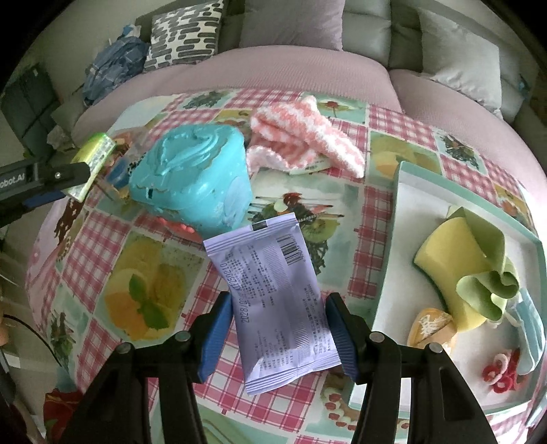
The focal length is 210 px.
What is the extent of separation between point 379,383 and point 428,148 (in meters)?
0.33

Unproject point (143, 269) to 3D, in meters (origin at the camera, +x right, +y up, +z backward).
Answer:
(-0.138, -0.030, -0.184)

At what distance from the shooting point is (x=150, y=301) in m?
0.17

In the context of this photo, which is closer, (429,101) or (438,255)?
(438,255)

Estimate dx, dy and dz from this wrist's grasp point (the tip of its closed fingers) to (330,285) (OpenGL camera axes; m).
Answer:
(0.042, 0.000, -0.036)

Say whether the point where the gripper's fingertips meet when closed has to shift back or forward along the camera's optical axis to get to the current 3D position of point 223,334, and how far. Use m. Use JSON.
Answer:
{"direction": "back", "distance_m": 0.033}

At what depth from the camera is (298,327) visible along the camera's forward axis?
102mm

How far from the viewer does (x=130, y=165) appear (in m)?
0.22

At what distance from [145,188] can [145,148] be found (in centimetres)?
18.4

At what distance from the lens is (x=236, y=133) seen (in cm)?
13.6

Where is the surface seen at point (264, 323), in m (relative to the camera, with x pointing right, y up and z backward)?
(-0.007, -0.043, -0.103)

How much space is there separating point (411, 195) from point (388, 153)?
7.4cm

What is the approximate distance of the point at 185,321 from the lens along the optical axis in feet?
0.52

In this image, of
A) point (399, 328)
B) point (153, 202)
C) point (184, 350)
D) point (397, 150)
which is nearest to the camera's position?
point (184, 350)

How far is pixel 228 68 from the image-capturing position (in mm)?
442

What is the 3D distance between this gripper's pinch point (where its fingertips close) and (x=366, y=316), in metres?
0.08

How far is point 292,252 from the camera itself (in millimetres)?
119

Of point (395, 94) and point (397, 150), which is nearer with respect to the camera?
point (397, 150)

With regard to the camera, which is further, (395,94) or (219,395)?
(395,94)

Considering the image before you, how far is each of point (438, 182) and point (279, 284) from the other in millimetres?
208

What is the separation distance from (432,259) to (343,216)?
0.09 meters

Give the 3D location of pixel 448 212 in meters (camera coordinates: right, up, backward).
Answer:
(0.195, 0.032, -0.179)

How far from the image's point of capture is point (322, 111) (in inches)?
10.97

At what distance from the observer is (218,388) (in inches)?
5.21

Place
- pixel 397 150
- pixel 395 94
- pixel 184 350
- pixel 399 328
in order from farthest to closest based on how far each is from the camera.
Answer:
pixel 395 94 → pixel 397 150 → pixel 399 328 → pixel 184 350

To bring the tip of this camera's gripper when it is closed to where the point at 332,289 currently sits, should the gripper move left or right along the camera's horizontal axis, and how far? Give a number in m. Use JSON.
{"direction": "right", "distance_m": 0.044}

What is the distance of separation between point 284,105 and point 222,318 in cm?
18.7
